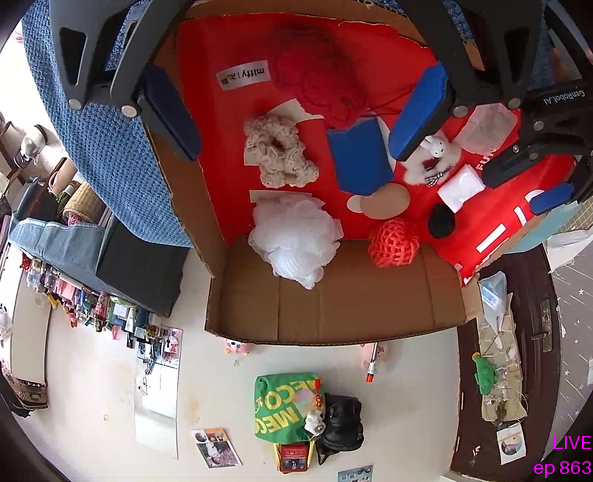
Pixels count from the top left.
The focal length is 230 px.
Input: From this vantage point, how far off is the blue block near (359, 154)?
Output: 167 millimetres
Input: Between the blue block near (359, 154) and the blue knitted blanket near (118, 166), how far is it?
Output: 249 millimetres
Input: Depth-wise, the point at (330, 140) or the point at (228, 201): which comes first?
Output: the point at (330, 140)
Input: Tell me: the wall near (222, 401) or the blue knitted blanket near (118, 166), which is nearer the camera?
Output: the blue knitted blanket
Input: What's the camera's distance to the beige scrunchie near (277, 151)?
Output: 156 millimetres
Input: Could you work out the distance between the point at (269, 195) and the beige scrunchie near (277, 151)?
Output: 84 millimetres
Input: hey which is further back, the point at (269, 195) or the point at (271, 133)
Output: the point at (269, 195)
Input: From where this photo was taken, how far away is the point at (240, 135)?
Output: 170 millimetres
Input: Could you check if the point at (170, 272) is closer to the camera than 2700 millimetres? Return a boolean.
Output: true
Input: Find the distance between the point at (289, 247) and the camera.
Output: 210 millimetres
